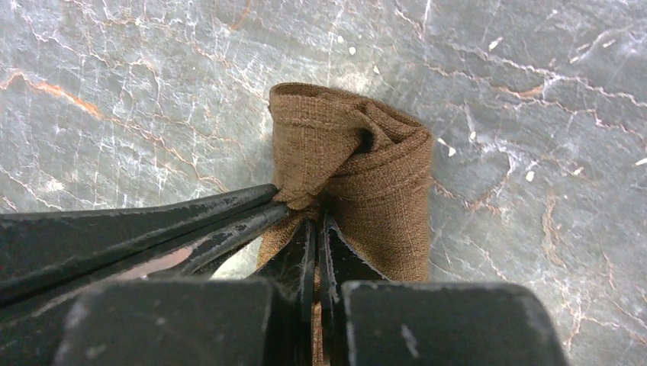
(1) is the camera less than 30 cm away from the napkin at (358, 153)
Write 1 for yes and 0 for no.
Solution: 1
(2) Checking: how far is point (262, 199) from my camera right now (cm)? No need to be exact.
Solution: 11
(3) Please tell me the depth of point (525, 161) as seen from the camera. [cm] No need to be exact.
Solution: 13
(4) Tell me how far into the scene point (76, 58) sits, measured from the camera. [cm] No need to be exact.
Solution: 20
(5) I'd like the distance from the camera to point (510, 280). [cm] No need to be exact.
Solution: 14
(6) the depth at point (501, 67) (cm)? No need to be exact.
Solution: 13
(7) what's the real distance point (336, 229) to the napkin at (358, 153)
[cm] No need to be exact.
Solution: 3
(8) In this picture, how far from the camera is point (49, 258) (cm)? No need to be exact.
Solution: 6
